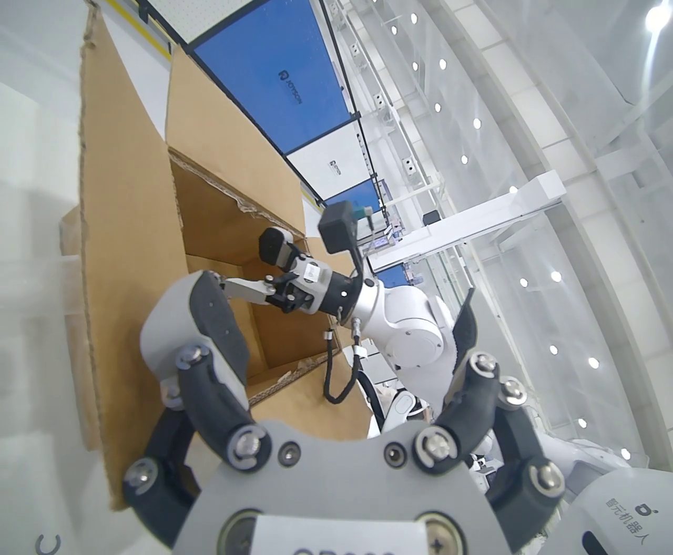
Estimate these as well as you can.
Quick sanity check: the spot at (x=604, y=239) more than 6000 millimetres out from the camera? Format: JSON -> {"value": false}
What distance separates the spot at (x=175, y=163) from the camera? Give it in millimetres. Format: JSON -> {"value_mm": 230}
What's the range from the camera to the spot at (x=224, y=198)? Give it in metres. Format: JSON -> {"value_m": 0.301}
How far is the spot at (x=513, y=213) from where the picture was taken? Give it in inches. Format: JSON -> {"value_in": 185.8}
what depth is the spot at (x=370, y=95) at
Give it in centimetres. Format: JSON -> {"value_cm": 561.2}
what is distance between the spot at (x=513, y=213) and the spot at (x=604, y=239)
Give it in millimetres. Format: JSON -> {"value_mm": 1509}
